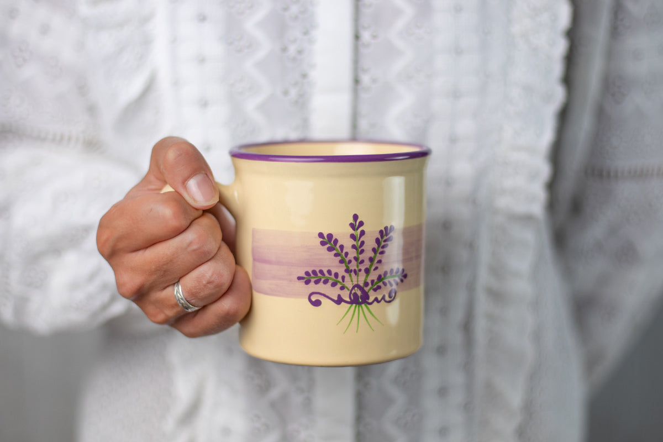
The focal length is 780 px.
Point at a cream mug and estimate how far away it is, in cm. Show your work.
Position in the image: (330, 248)
Endpoints: (316, 141), (342, 364)
Apparent size = √((342 - 316)² + (364 - 141)²) = 225 px
Real size ≈ 9.6 cm
Depth = focal length × real size / apparent size = 780 × 9.6 / 225 = 33.3 cm
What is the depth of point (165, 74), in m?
0.44
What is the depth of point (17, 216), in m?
0.44
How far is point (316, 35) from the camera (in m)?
0.43
